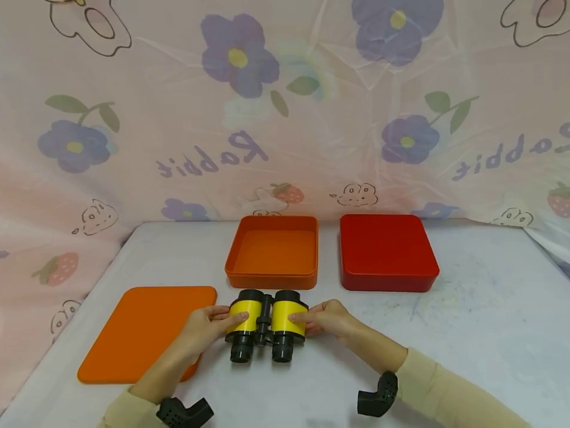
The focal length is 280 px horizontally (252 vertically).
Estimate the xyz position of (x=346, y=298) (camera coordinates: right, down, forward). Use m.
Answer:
(0.121, 0.185, 0.539)

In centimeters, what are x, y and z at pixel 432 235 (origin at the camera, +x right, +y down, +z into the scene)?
(37.2, 6.1, 66.5)

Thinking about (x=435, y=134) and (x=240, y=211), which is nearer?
(x=435, y=134)

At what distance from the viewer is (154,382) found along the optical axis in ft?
1.206

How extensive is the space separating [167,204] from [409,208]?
23.09 inches

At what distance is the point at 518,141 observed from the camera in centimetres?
49.2

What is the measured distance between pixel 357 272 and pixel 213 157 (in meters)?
0.379

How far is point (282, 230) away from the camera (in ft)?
2.008

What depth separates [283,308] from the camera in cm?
47.8

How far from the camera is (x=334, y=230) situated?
66.6 cm

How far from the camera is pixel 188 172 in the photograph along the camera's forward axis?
0.614 metres

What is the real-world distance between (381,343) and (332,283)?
0.686 ft

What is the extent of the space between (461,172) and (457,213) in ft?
0.544

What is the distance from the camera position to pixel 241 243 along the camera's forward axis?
0.599m

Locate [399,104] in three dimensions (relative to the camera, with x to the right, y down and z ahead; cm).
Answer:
(18.0, -19.0, 42.0)

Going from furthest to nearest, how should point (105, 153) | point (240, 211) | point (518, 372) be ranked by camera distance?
1. point (240, 211)
2. point (105, 153)
3. point (518, 372)

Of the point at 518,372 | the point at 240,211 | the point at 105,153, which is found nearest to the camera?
the point at 518,372

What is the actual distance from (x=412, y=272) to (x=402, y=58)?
406mm

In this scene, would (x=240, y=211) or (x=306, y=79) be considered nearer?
(x=306, y=79)

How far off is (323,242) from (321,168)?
0.204 metres

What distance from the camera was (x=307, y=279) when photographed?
559mm

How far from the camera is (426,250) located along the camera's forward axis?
0.536 metres

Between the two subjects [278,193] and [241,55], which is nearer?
[241,55]
